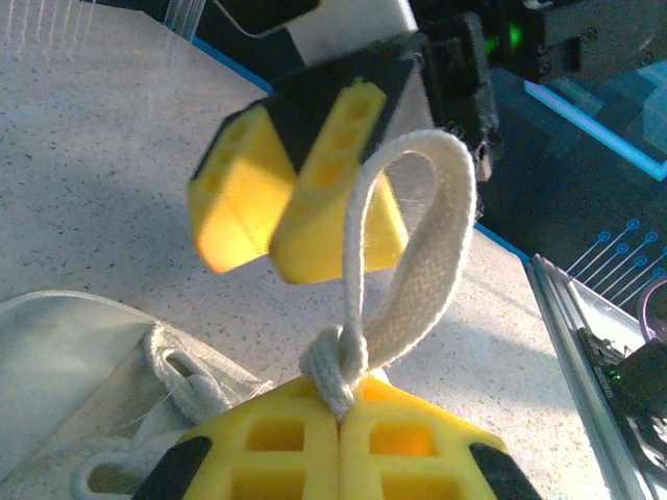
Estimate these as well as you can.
I'd like the distance from the camera to the surface at (232, 327). Report lengths in centimetres. -> Estimated at 22.9 cm.
The surface at (168, 351) — depth? Report lengths in centimetres. -> Roughly 13.4 cm from the viewpoint.
The surface at (623, 246) vs the surface at (556, 316), which is nearer the lens? -> The surface at (556, 316) is the nearer one.
Report the depth value at the surface at (190, 386). Report lengths in centimetres. -> I'd estimate 12.6 cm.
What's the as-the-crow-flies distance from the surface at (623, 246) to the surface at (583, 213)? Report lengths in centimetres. -> Estimated: 8.7 cm.
